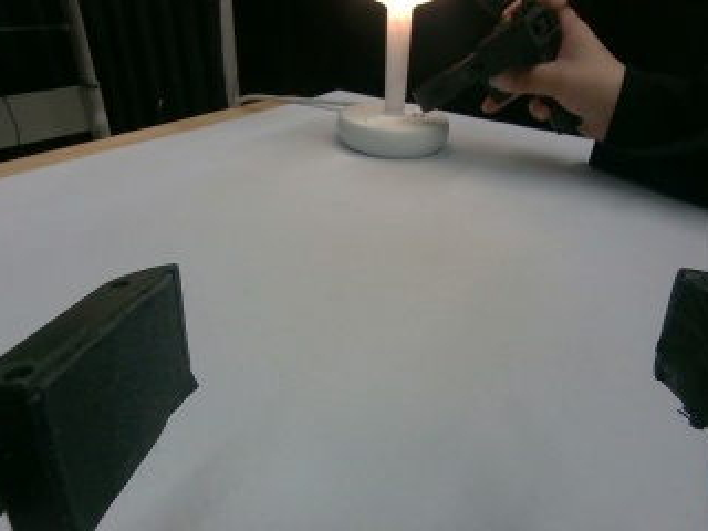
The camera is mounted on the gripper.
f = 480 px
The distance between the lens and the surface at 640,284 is 0.296 m.
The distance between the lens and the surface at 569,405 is 0.207 m.
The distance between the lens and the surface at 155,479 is 0.173 m.
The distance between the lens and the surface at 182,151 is 0.472 m.
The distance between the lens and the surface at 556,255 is 0.323 m.
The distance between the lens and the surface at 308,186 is 0.406 m.
